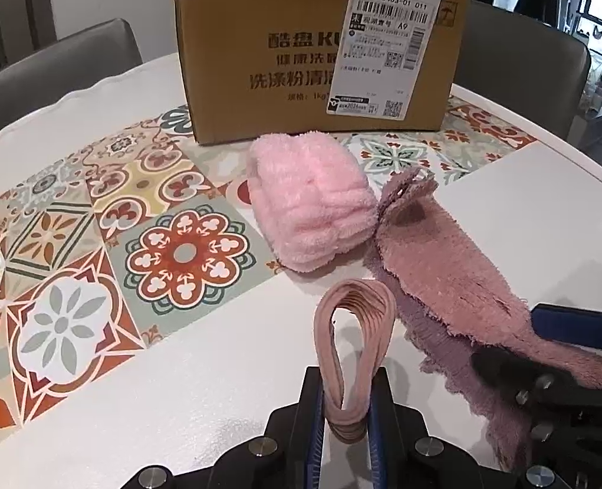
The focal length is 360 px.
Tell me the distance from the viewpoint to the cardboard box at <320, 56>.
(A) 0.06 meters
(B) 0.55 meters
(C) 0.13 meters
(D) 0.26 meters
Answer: D
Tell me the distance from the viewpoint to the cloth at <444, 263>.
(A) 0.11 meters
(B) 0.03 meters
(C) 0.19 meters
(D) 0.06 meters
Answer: C
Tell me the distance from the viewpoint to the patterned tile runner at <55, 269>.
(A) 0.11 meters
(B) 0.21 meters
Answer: B
